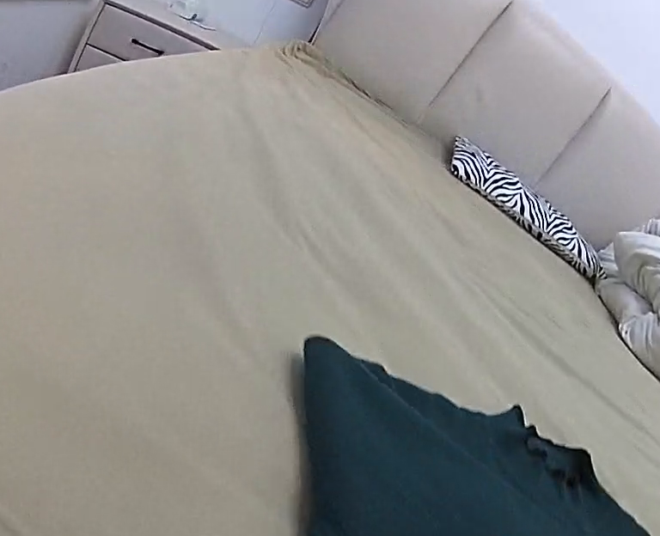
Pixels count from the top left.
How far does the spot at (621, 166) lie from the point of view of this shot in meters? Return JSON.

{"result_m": 1.532}

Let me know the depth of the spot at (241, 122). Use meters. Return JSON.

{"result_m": 0.612}

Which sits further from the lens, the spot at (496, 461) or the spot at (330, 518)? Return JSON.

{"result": "spot at (496, 461)"}

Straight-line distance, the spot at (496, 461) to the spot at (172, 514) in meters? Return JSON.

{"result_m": 0.227}

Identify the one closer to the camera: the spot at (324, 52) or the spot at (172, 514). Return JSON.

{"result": "spot at (172, 514)"}

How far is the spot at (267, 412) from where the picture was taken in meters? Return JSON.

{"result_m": 0.247}

